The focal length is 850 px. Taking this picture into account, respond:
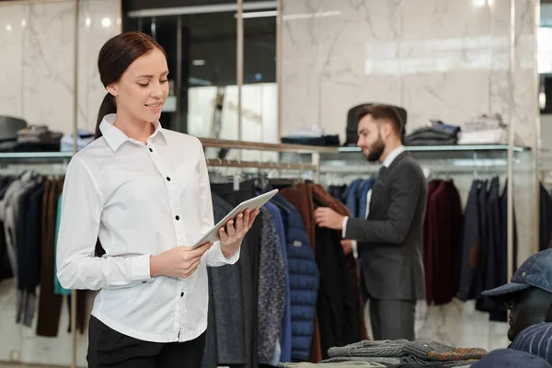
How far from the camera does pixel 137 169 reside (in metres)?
2.47

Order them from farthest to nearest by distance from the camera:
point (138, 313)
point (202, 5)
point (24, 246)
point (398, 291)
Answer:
point (202, 5), point (24, 246), point (398, 291), point (138, 313)

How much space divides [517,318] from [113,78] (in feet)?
4.32

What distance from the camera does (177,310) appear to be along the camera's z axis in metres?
2.46

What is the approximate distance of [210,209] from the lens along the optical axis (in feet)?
8.67

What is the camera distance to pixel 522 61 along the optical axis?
631 cm

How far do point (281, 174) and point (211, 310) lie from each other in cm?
182

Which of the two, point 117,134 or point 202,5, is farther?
point 202,5

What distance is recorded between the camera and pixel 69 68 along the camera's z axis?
18.4ft

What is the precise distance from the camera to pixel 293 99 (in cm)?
702

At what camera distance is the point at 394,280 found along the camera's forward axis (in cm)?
438

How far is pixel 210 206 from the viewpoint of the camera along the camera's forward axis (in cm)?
264

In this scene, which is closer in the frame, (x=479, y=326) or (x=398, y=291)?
(x=398, y=291)

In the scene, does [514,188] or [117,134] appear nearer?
[117,134]

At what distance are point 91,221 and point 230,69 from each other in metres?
4.53

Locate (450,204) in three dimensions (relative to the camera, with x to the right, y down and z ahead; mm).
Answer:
(1249, 148, 6059)

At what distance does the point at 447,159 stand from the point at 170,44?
240 centimetres

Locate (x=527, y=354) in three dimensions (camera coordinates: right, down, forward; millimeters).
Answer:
(468, 317, 1572)

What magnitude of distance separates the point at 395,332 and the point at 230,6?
353 centimetres

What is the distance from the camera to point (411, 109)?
21.7 feet

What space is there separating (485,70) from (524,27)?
0.42 m

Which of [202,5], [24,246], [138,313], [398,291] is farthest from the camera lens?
[202,5]

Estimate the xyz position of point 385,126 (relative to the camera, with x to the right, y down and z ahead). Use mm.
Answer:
(604, -316, 4648)
